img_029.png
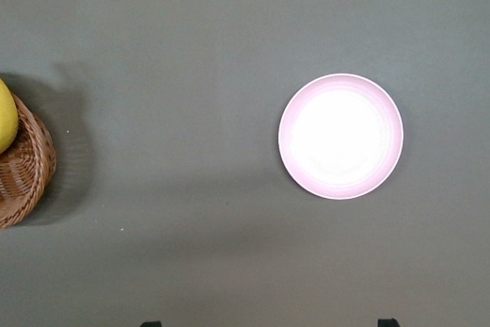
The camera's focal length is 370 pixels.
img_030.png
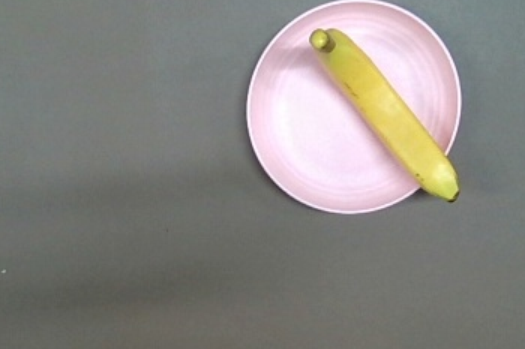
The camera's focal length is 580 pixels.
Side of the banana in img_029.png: left.
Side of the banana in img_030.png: right.
